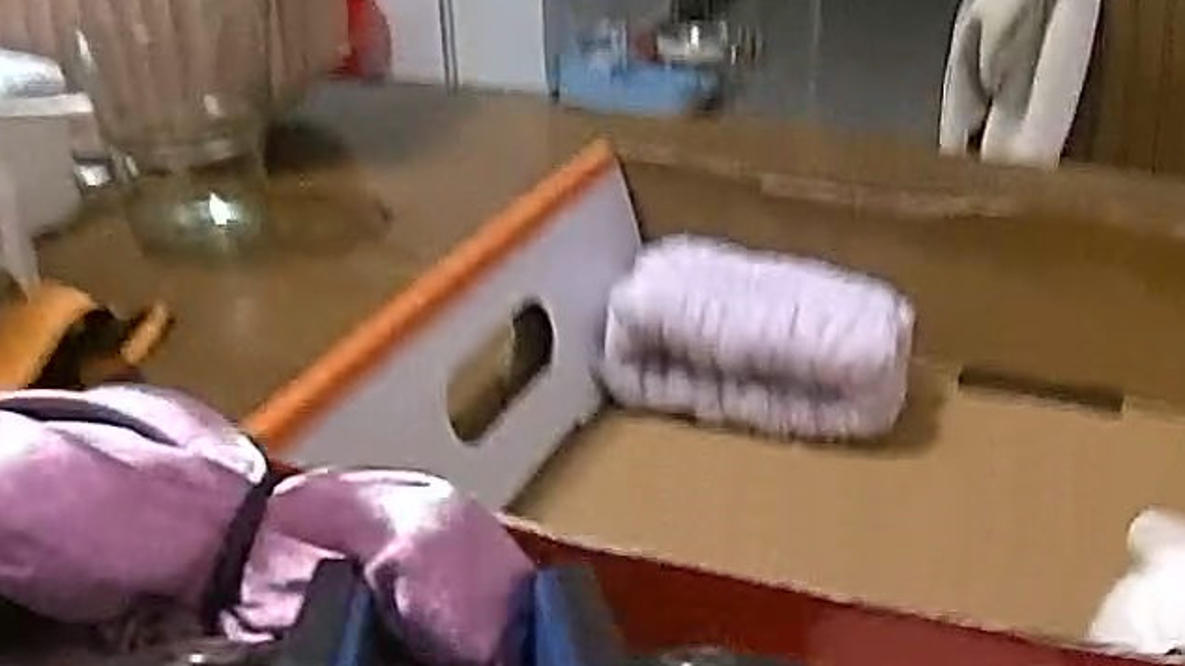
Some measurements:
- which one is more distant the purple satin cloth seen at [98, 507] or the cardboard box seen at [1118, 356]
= cardboard box
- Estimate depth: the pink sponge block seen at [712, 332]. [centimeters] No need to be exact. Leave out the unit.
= 43
